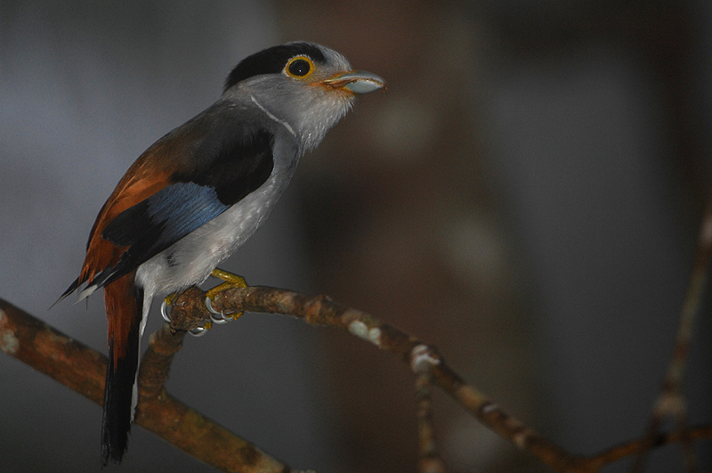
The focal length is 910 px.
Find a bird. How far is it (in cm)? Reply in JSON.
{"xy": [204, 198], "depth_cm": 30.1}
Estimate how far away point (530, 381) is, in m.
0.377
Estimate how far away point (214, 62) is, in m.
0.384
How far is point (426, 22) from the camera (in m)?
0.392
